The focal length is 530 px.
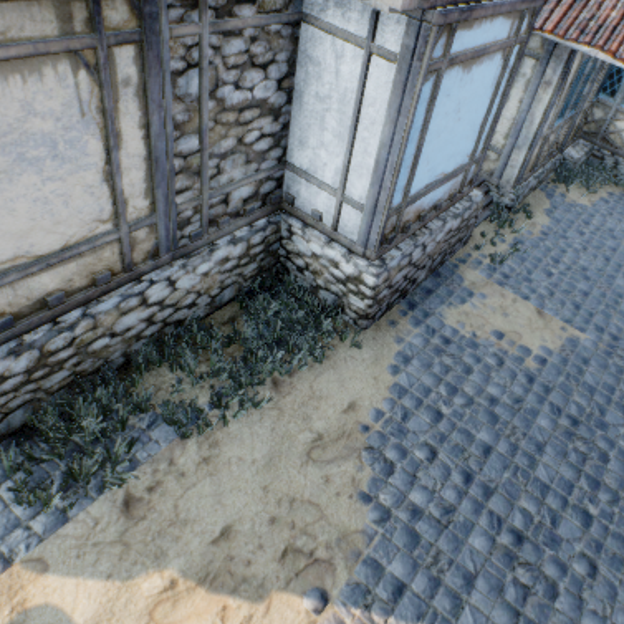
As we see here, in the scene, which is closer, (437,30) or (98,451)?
(437,30)

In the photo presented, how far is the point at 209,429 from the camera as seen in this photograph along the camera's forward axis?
229 inches

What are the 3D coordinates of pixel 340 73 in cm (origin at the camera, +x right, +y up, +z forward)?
(34, 264, 583)

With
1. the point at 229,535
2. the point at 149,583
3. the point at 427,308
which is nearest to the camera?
the point at 149,583

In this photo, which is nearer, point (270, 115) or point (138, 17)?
point (138, 17)

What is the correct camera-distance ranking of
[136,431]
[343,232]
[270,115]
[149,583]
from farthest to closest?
1. [343,232]
2. [270,115]
3. [136,431]
4. [149,583]

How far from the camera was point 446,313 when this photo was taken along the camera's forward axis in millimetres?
7821

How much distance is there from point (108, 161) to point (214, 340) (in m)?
2.53

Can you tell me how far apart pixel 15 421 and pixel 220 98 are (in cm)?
378

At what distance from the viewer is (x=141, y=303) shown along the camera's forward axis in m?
6.06

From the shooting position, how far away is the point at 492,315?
26.0 feet

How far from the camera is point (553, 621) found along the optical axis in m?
4.81

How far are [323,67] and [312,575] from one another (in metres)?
5.26

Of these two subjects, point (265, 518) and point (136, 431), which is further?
point (136, 431)

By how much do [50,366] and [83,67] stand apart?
9.21 ft

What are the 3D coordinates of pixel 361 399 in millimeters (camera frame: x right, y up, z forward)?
(638, -1066, 6472)

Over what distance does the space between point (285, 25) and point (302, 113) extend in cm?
101

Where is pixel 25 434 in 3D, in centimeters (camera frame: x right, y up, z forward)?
(-278, -120, 571)

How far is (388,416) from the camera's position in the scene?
633cm

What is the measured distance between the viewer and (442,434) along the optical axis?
6.22m

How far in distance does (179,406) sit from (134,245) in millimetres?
1802

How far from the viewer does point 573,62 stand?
8739mm

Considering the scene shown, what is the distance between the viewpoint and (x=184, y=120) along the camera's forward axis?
540 cm
